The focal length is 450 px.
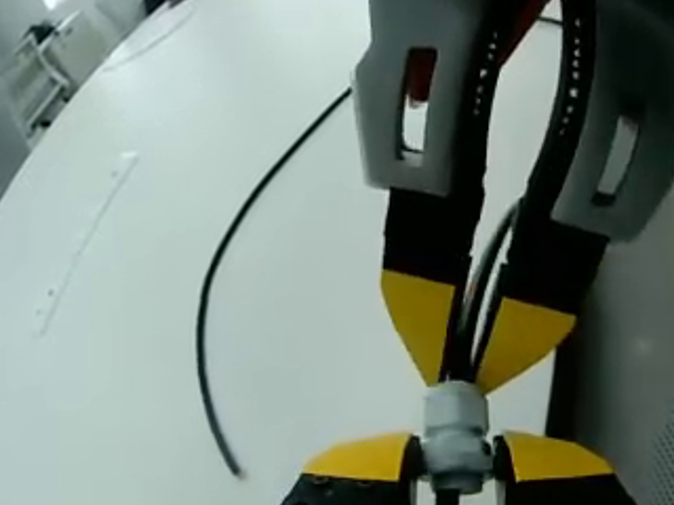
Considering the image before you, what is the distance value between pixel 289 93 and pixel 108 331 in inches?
13.49

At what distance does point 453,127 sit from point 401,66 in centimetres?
1.8

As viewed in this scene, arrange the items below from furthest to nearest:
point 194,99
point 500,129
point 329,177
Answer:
point 194,99 > point 329,177 > point 500,129

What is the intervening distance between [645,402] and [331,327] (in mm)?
217

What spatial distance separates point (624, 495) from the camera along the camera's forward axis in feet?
0.200

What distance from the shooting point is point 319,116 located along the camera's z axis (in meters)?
0.468

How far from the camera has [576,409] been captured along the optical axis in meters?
0.226

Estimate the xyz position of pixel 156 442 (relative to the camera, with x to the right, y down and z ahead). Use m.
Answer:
(-0.159, 0.155, 0.328)

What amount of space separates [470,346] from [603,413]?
0.156m

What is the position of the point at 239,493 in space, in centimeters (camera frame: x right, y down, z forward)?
(-7.9, 16.7, 27.9)

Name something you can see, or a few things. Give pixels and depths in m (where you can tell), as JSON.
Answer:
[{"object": "small white cable gland", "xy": [451, 432]}, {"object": "white table", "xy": [91, 360], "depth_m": 0.415}]

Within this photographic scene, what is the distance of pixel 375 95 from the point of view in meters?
0.098

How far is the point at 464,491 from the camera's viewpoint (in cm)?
10.7

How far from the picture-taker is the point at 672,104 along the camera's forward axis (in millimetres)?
68

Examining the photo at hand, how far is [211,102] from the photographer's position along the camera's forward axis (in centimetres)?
59.6

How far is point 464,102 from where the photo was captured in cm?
9.3

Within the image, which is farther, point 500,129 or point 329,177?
point 329,177

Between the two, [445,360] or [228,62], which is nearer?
[445,360]
